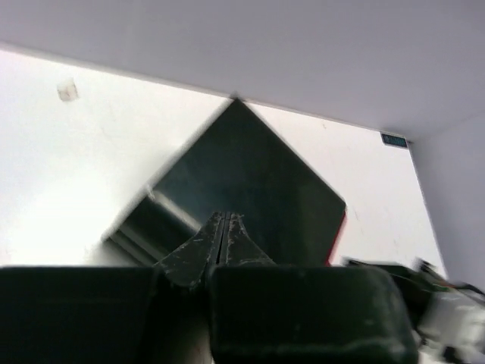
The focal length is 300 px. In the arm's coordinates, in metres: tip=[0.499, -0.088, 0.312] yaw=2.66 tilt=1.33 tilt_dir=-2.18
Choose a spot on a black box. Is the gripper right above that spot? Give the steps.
Black box: at (250, 174)
Spot straight below the gripper: (126, 276)
Gap right in the picture: about 0.077 m
Gap up in the picture: about 0.085 m
Picture right, in the arm's axes = (cos(yaw), sin(yaw)) = (cos(2.66), sin(2.66)) = (-0.886, 0.463)
Picture up, in the arm's axes = (-sin(yaw), cos(yaw)) = (-0.463, -0.886)
Move = gap right * picture right + gap up * picture up = 0.077 * (-0.886, 0.463) + 0.085 * (-0.463, -0.886) = (-0.108, -0.040) m
New position = tip + move = (0.499, -0.088) + (-0.108, -0.040) = (0.391, -0.128) m
Length of the move = sqrt((-0.108)^2 + (-0.040)^2) = 0.115 m
Lined up (within 0.02 m)? 0.115 >= 0.02, so no
